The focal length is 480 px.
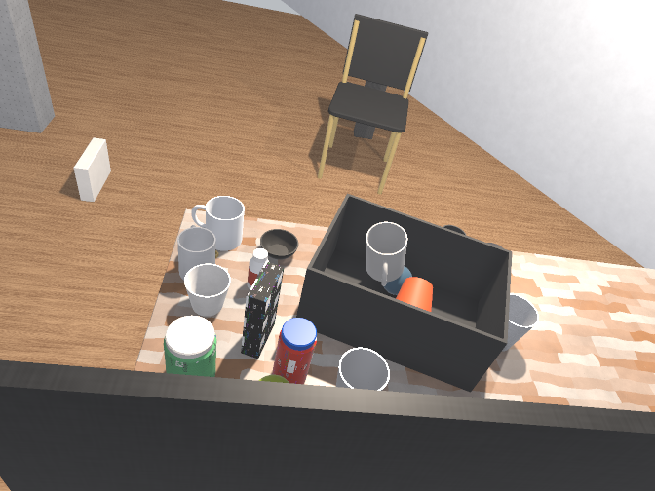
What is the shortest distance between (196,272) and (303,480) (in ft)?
1.911

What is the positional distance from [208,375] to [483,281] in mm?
638

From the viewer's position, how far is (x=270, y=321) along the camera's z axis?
3.005 ft

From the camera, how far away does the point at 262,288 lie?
0.819m

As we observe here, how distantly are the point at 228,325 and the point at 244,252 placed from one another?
21.1cm

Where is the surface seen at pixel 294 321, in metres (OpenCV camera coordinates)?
(-0.056, 0.131, 0.816)

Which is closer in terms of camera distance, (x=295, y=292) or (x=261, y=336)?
(x=261, y=336)

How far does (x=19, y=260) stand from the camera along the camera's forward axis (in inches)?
81.96

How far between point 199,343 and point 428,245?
0.552 m

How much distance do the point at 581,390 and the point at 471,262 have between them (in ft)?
1.146

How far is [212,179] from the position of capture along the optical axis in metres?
2.720

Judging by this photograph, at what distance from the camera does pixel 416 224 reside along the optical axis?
3.440 ft

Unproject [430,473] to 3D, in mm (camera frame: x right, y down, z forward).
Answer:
(98, 219, 454)

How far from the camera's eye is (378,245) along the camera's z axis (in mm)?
1071

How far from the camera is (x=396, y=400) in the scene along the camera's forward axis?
0.380 meters

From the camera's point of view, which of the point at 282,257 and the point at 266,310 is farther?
the point at 282,257

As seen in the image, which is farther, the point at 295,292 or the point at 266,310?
the point at 295,292

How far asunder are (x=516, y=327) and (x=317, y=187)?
200.1 cm

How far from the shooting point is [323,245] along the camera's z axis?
93.2 centimetres

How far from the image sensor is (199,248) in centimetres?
105.0

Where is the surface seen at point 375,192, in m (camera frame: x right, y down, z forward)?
(0.296, -0.325, 2.916)
